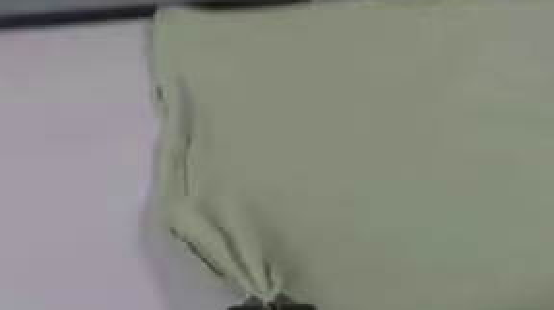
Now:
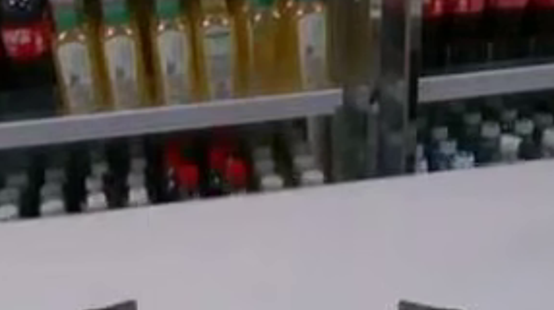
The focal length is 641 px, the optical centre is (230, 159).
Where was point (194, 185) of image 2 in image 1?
hidden
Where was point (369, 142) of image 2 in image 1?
hidden
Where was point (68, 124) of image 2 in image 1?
out of view
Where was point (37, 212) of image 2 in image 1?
hidden
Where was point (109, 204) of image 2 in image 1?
hidden
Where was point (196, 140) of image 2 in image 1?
hidden
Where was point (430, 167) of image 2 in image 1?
hidden
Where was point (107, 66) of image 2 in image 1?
out of view
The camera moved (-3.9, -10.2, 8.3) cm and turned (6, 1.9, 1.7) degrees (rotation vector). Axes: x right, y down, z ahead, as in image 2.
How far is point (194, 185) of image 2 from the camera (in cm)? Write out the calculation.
Match in image 1: hidden, so can't triangulate
Depth: about 103.2 cm
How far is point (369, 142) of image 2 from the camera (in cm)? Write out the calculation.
Match in image 1: hidden, so can't triangulate
Depth: about 96.5 cm
